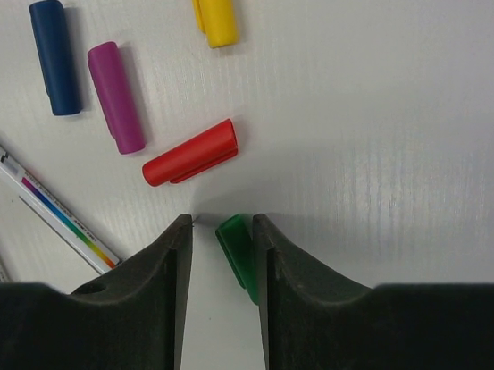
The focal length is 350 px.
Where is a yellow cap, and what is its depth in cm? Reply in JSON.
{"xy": [212, 2], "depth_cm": 11.7}
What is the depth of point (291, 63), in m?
0.128
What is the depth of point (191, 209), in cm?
15.3
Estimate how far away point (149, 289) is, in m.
0.075
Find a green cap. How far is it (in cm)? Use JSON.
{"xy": [237, 248], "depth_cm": 15.0}
